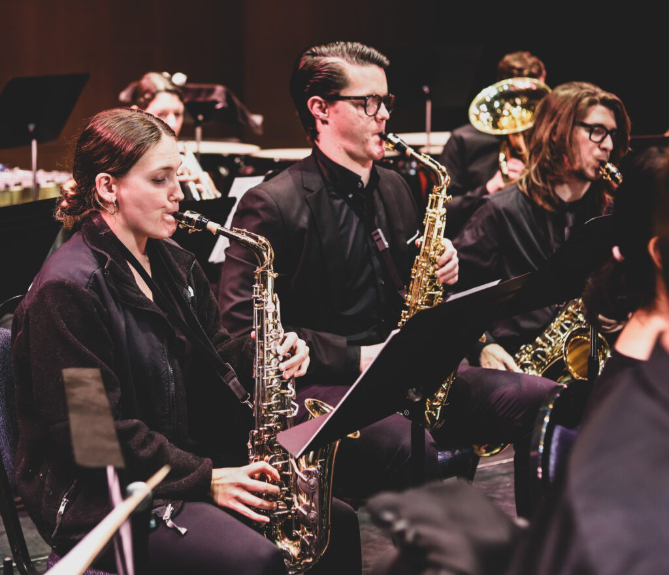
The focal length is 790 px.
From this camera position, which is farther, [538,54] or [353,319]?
[538,54]

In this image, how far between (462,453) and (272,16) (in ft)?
22.8

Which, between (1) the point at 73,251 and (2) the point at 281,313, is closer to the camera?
(1) the point at 73,251

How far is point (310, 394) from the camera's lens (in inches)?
104

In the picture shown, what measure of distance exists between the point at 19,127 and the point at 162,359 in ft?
10.2

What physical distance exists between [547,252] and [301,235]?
115 centimetres

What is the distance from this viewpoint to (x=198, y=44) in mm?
8414

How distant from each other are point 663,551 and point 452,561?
22 cm

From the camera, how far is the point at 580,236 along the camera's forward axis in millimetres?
2398

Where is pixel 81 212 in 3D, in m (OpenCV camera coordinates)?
(-0.68, -0.20, 2.12)

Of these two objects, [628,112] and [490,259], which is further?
[628,112]

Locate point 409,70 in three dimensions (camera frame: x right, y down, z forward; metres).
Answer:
(0.52, -1.50, 5.49)

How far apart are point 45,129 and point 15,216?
248 cm

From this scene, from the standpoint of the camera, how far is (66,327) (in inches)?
71.2

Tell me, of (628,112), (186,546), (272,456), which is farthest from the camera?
(628,112)

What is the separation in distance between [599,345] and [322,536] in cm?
156

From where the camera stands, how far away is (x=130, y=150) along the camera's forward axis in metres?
2.04

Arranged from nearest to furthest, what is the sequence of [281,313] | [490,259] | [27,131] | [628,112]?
[281,313] → [490,259] → [27,131] → [628,112]

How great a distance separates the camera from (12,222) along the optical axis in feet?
8.11

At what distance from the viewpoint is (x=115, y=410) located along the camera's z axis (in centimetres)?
186

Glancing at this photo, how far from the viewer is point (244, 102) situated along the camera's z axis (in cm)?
890

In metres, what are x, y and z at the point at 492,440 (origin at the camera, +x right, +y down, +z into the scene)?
(0.55, 0.53, 2.76)

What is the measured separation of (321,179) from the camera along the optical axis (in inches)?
115
